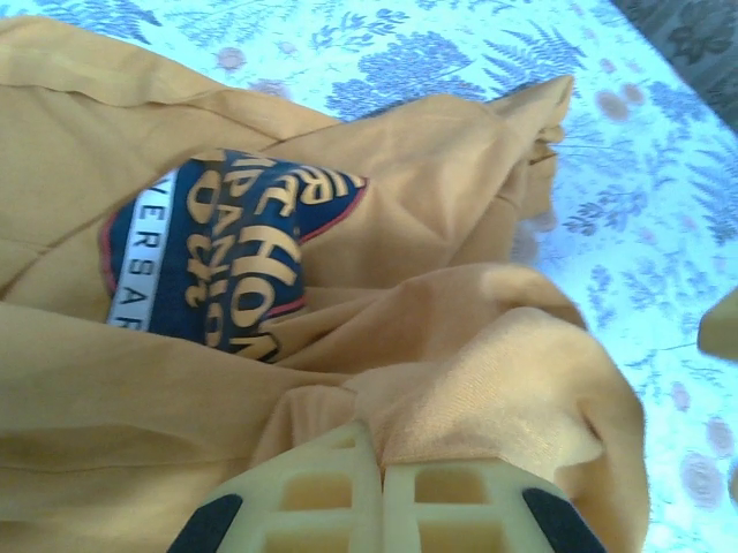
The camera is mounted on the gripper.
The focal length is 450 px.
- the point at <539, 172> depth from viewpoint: 34.3 centimeters
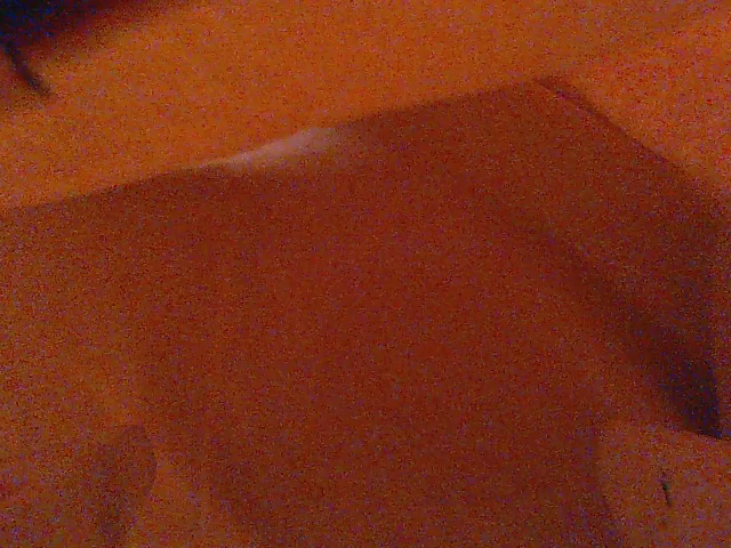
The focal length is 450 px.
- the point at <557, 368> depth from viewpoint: 11.5 centimeters
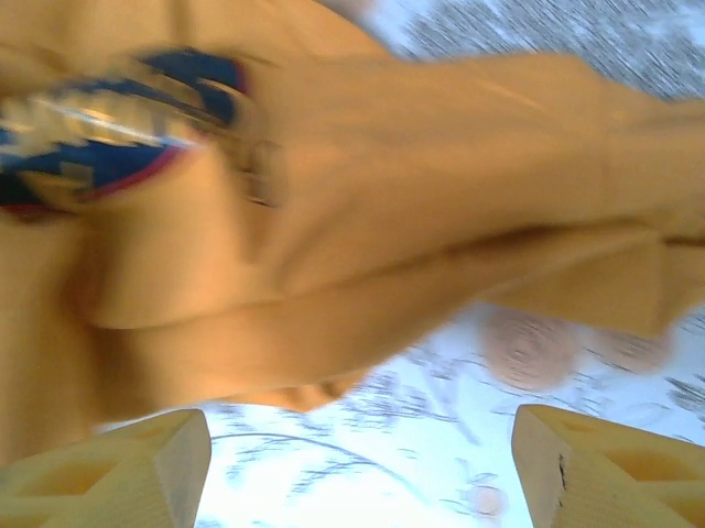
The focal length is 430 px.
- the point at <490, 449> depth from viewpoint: 17.6 centimeters
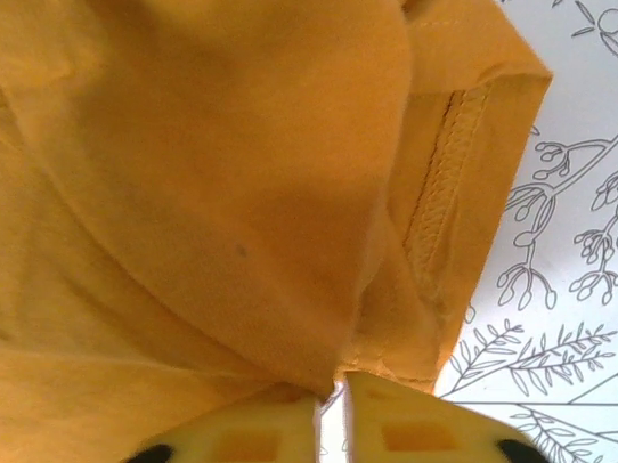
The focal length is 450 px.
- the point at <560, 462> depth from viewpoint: 13.1 centimeters
